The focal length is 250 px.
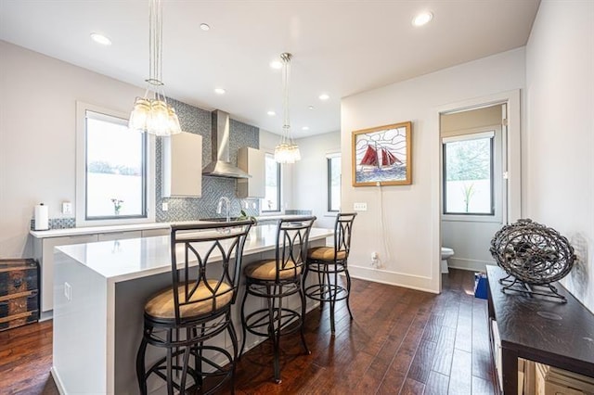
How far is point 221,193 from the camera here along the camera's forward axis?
4891 mm

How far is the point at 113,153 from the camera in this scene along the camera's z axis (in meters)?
3.52

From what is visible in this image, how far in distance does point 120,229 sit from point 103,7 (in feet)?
7.33

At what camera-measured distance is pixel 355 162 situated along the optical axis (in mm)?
3873

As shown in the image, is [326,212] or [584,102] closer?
[584,102]

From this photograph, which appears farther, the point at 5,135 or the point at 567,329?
the point at 5,135

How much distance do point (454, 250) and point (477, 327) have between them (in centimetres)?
240

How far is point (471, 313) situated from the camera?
2.62 metres

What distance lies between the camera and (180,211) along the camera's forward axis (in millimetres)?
4195

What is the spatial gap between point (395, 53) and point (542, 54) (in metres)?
1.26

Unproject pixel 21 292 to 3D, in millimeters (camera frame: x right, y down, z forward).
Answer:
(-2651, 916, 2434)

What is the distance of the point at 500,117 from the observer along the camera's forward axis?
400cm

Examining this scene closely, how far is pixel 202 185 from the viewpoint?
4.54 metres

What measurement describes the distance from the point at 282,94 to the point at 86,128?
2.67 meters

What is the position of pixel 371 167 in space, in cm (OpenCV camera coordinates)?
(110, -44, 372)

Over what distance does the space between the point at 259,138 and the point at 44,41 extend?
145 inches

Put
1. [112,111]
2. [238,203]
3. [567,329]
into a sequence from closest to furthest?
[567,329], [112,111], [238,203]

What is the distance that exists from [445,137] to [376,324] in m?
3.59

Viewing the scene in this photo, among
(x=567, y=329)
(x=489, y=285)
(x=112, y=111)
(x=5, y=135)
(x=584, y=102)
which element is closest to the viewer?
(x=567, y=329)

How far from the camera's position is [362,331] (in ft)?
7.50

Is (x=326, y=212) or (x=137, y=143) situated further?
(x=326, y=212)

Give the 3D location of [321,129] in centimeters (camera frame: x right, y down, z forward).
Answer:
(57, -158, 586)

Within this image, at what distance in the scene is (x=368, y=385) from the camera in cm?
162
